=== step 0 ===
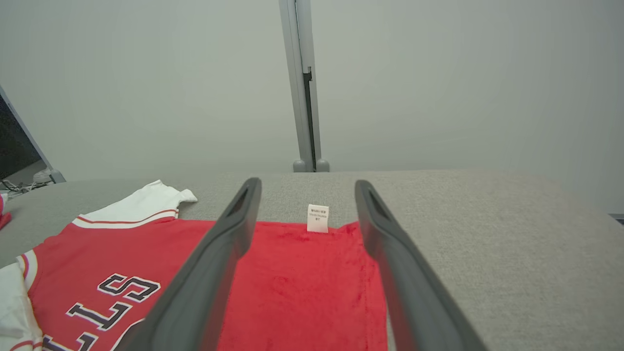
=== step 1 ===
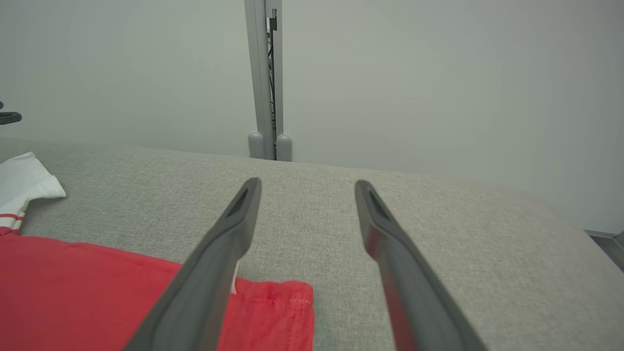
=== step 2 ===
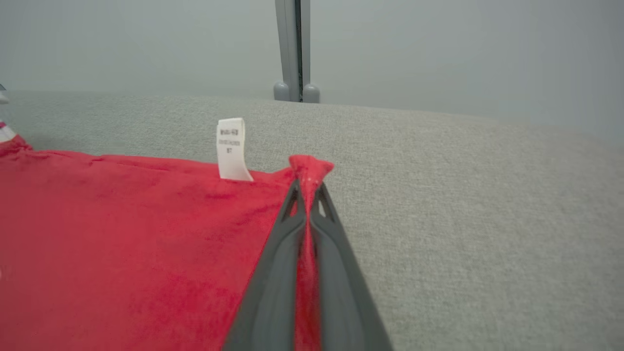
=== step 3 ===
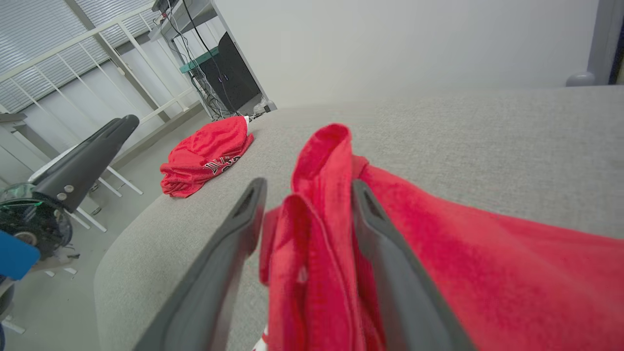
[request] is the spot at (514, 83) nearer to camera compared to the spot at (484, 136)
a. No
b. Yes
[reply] a
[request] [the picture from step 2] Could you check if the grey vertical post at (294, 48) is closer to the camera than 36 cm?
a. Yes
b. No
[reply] b
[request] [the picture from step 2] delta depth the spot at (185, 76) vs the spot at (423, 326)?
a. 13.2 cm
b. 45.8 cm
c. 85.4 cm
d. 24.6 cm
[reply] b
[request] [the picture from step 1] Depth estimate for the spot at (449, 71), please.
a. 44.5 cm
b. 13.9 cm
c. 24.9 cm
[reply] a
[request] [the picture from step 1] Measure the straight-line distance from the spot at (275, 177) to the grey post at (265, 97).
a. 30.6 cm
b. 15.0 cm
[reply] a
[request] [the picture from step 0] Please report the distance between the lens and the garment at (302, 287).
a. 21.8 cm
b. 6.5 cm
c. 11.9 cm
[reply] a
